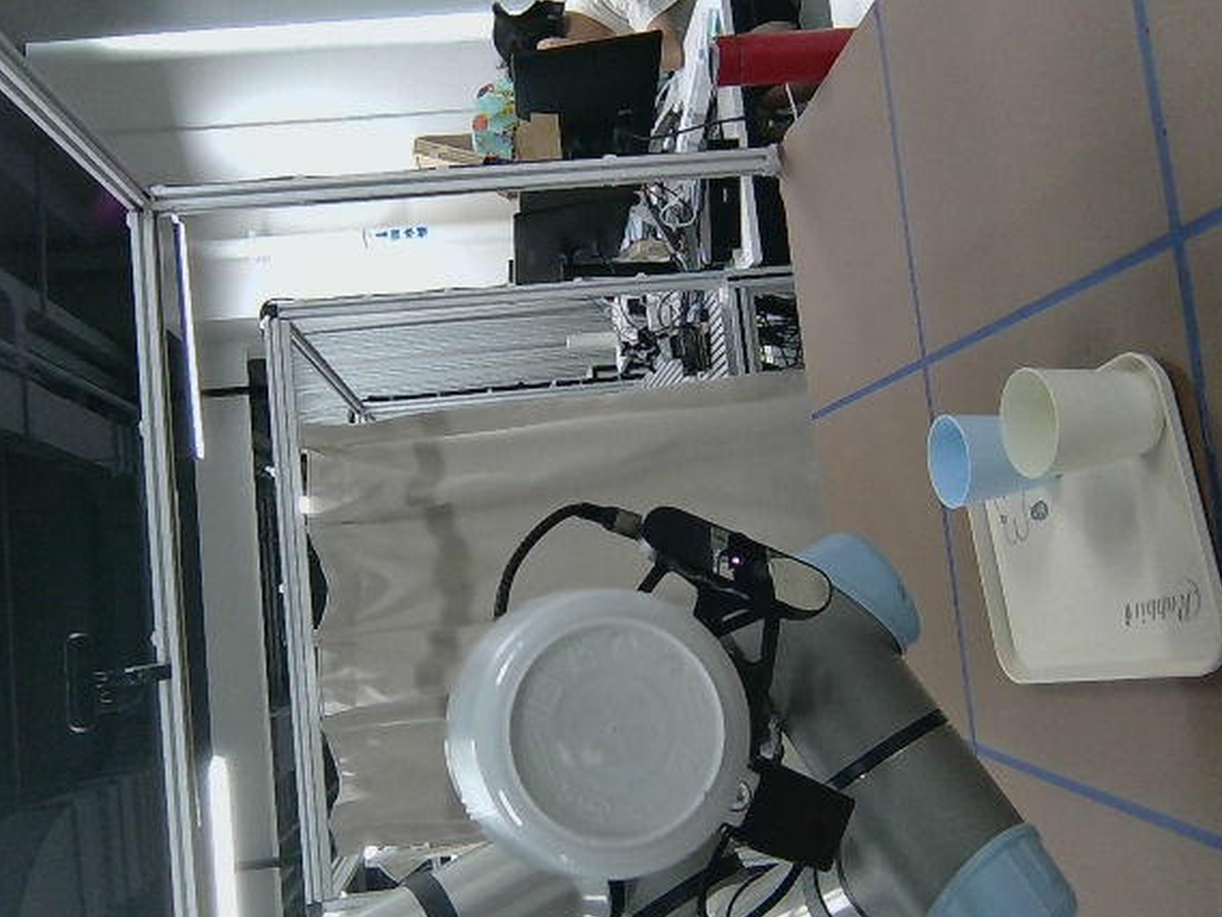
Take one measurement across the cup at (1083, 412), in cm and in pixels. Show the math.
Physical span ≈ 6.5 cm
Edge pixels: (1083, 370), (1083, 467)
Span in the image = 467 − 370 = 97 px
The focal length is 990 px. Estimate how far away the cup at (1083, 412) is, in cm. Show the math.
Distance from the camera = focal length × physical span ÷ span in the image = 990 × 6.5 ÷ 97 = 66.3 cm
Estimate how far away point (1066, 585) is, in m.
0.807
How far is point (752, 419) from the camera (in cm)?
201.9
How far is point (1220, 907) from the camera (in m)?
0.658
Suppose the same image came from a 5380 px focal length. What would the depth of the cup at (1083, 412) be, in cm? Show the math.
Distance from the camera = focal length × physical span ÷ span in the image = 5380 × 6.5 ÷ 97 = 360.5 cm
